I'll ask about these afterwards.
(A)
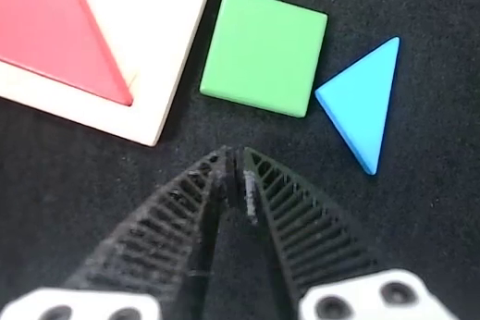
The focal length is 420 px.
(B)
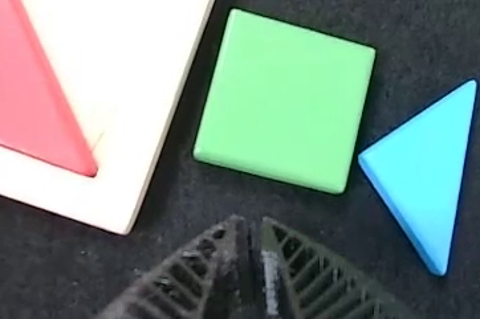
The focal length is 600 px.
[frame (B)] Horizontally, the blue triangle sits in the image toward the right.
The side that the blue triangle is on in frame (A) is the right.
